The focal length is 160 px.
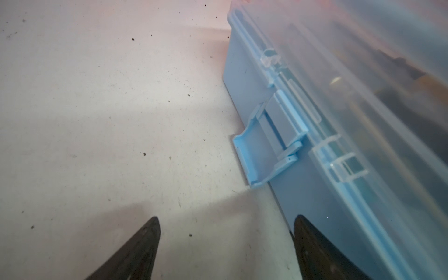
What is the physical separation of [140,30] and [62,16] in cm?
9.5

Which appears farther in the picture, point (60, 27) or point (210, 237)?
point (60, 27)

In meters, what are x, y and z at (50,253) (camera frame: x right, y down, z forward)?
(-0.104, 0.064, 0.093)

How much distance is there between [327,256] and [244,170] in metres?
0.09

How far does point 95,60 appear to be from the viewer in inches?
6.99

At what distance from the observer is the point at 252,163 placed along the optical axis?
142 millimetres

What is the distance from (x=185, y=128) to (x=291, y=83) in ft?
0.33

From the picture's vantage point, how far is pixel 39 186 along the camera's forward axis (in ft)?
0.35

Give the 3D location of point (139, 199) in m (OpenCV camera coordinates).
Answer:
(-0.065, 0.044, 0.117)

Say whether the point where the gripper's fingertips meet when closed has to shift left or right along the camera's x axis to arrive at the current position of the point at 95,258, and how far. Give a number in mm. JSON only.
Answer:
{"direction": "left", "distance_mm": 79}

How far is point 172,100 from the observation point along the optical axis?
17.1cm

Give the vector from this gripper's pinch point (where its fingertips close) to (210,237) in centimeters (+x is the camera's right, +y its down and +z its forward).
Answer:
(-1.1, 1.7, 2.0)

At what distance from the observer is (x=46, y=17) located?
19.8 centimetres

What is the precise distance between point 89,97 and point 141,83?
0.05 meters

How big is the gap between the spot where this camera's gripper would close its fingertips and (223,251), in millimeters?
30

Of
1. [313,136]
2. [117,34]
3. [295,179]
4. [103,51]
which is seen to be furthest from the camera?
[117,34]

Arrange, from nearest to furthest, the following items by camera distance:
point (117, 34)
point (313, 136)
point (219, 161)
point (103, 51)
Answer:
point (313, 136)
point (219, 161)
point (103, 51)
point (117, 34)

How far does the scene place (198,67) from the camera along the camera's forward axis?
0.21 meters

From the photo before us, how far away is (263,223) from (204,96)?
13.6 centimetres

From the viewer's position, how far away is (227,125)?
0.560 ft

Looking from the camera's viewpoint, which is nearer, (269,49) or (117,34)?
(269,49)

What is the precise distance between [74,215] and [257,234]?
0.421 ft

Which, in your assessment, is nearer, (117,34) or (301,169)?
(301,169)

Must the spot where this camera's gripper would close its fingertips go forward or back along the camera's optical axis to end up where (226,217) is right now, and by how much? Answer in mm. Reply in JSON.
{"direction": "forward", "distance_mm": 29}

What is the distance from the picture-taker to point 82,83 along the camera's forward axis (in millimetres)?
158

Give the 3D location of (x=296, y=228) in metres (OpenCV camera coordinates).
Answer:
(0.041, 0.049, 0.090)

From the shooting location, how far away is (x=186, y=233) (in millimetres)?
112
